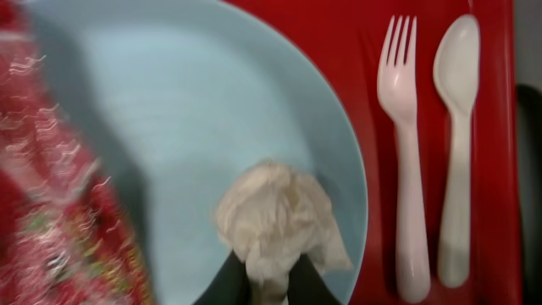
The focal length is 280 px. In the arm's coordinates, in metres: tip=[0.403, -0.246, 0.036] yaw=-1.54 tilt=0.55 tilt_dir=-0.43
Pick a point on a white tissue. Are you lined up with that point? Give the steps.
White tissue: at (275, 220)
Where the gripper would land: (269, 250)
Offset right in the picture ≈ 0.000 m
Offset up in the picture ≈ 0.012 m
Picture right, in the arm's axes = (cos(yaw), sin(yaw)) = (cos(-1.54), sin(-1.54)) = (0.031, -1.000)
Picture up, in the arm's axes = (-sin(yaw), cos(yaw)) = (1.000, 0.031)
Move = offset right × picture right + offset up × picture up = 0.000 × (0.031, -1.000) + 0.012 × (1.000, 0.031) = (0.012, 0.000) m
Goal = tip + move = (0.403, -0.246) + (0.012, 0.000) = (0.415, -0.246) m
Distance to move = √(0.012² + 0.000²) = 0.012 m
Lined up (within 0.02 m)? 0.012 < 0.02, so yes
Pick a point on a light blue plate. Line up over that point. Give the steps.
Light blue plate: at (195, 97)
Where the gripper would land: (269, 250)
Offset right in the picture ≈ -0.025 m
Offset up in the picture ≈ 0.059 m
Picture right, in the arm's axes = (cos(yaw), sin(yaw)) = (cos(-1.54), sin(-1.54)) = (0.031, -1.000)
Picture up, in the arm's axes = (-sin(yaw), cos(yaw)) = (1.000, 0.031)
Move = offset right × picture right + offset up × picture up = -0.025 × (0.031, -1.000) + 0.059 × (1.000, 0.031) = (0.058, 0.027) m
Goal = tip + move = (0.403, -0.246) + (0.058, 0.027) = (0.461, -0.219) m
Distance to move = √(0.058² + 0.027²) = 0.064 m
Lined up before the move (within 0.02 m)? 0.064 ≥ 0.02, so no
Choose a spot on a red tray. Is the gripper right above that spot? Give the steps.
Red tray: at (335, 28)
Where the gripper would land: (269, 250)
Offset right in the picture ≈ 0.044 m
Offset up in the picture ≈ 0.101 m
Picture right, in the arm's axes = (cos(yaw), sin(yaw)) = (cos(-1.54), sin(-1.54)) = (0.031, -1.000)
Picture up, in the arm's axes = (-sin(yaw), cos(yaw)) = (1.000, 0.031)
Move = offset right × picture right + offset up × picture up = 0.044 × (0.031, -1.000) + 0.101 × (1.000, 0.031) = (0.102, -0.041) m
Goal = tip + move = (0.403, -0.246) + (0.102, -0.041) = (0.505, -0.287) m
Distance to move = √(0.102² + (-0.041)²) = 0.110 m
Lined up (within 0.02 m)? 0.110 ≥ 0.02, so no
